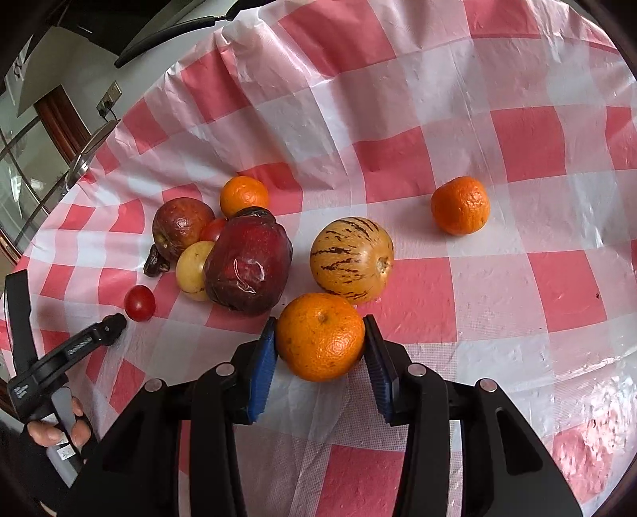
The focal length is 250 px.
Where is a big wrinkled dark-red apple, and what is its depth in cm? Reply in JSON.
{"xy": [249, 267], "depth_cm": 12.8}
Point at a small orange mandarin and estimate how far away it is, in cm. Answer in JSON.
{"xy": [244, 197], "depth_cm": 18.9}
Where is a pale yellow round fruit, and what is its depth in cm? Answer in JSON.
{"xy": [193, 271], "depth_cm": 16.1}
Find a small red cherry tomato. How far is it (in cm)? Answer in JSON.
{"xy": [139, 302], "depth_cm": 18.7}
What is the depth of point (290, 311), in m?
0.108
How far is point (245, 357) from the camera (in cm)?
8.5
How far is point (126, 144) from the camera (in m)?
0.186
